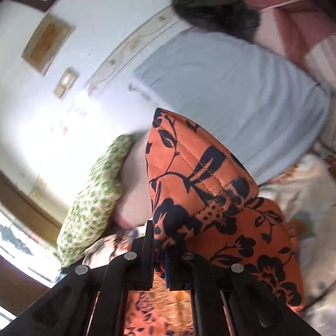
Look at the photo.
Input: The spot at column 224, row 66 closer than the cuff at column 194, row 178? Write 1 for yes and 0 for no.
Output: 0
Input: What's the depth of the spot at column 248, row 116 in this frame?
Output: 28.1 cm
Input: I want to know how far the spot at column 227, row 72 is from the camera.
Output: 31.8 cm
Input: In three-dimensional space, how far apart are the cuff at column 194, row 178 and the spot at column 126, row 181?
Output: 51.2 cm
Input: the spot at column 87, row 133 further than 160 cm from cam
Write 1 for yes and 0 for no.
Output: 0
